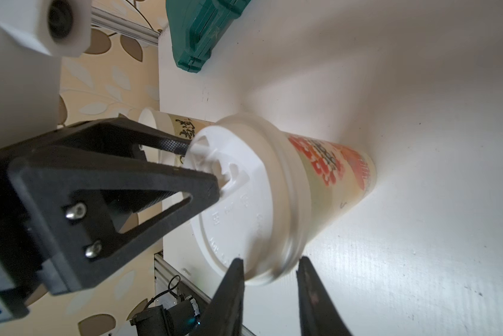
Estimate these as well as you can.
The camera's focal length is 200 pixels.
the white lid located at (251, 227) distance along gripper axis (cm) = 1.4
